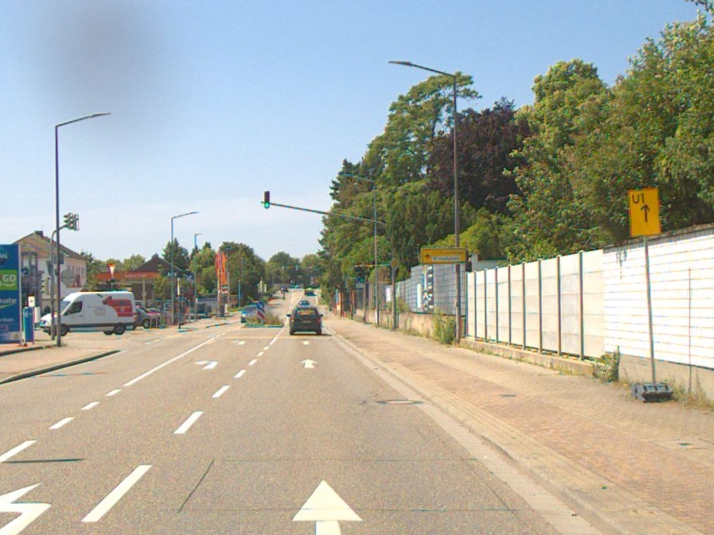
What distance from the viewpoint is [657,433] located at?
43.7ft

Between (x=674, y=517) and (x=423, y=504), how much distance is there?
2.01 metres

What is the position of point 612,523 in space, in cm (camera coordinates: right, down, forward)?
(174, 167, 852)

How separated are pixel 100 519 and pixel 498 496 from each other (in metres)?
3.13

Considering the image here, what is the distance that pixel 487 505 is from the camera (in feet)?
31.0

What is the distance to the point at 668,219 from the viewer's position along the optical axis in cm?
2016

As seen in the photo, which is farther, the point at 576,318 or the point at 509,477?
the point at 576,318

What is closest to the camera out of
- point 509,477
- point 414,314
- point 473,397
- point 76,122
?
point 509,477

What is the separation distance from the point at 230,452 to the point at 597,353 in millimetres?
12307

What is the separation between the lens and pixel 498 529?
27.8 feet

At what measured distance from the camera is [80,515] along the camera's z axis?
8.99m

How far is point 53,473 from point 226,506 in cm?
267

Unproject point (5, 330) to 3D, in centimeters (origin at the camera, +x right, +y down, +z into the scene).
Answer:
(-1350, 229, 4752)

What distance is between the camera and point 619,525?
833 cm

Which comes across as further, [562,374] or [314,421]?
[562,374]

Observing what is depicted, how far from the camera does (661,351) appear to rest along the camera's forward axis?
19.0 m

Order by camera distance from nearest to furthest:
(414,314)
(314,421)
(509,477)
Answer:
(509,477) → (314,421) → (414,314)

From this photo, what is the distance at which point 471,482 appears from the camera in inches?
420

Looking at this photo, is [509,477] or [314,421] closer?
[509,477]

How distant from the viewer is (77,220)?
234ft

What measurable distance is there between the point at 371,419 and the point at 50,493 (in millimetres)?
6608

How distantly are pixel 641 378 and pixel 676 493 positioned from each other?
1079 centimetres

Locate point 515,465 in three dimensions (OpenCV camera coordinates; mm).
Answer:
(1518, 1805, 11914)
